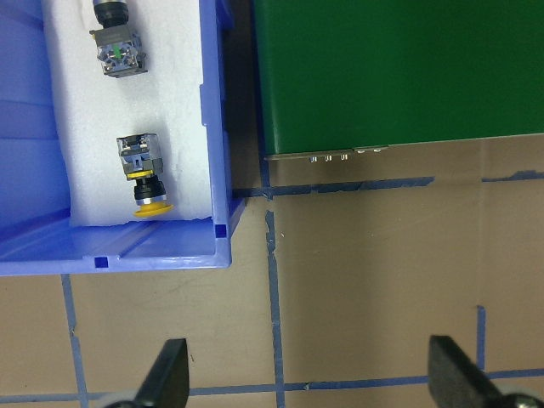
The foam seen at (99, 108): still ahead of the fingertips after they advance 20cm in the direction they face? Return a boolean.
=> true
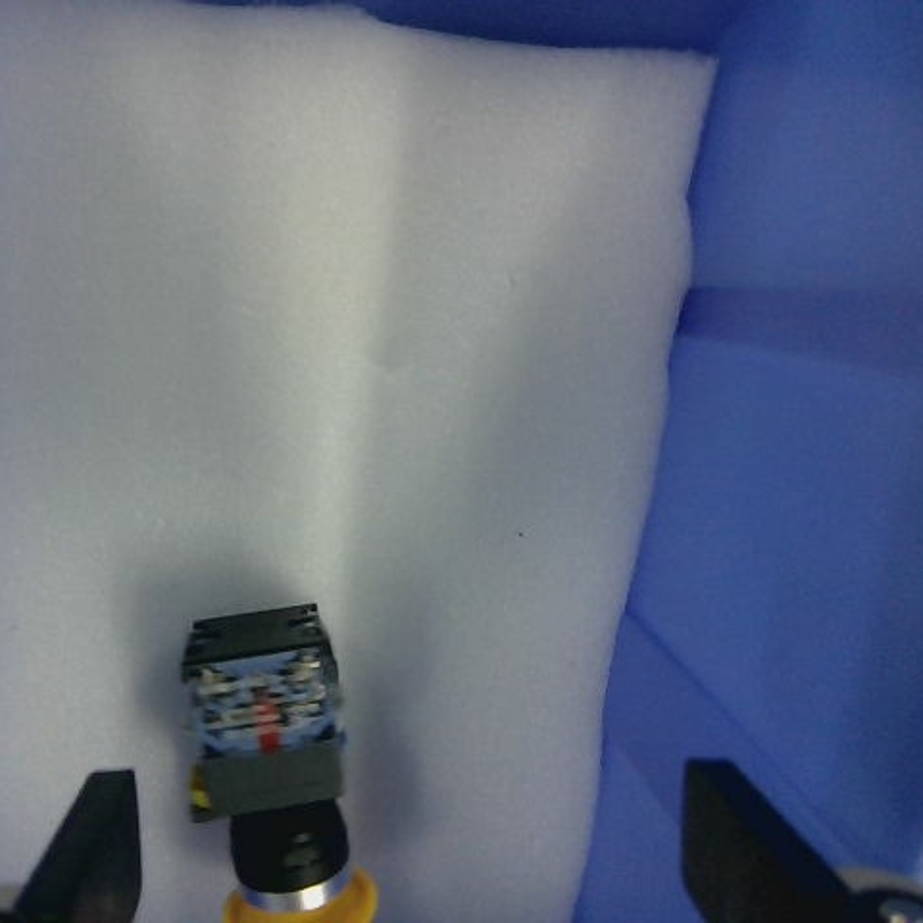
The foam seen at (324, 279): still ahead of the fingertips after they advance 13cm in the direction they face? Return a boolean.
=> false
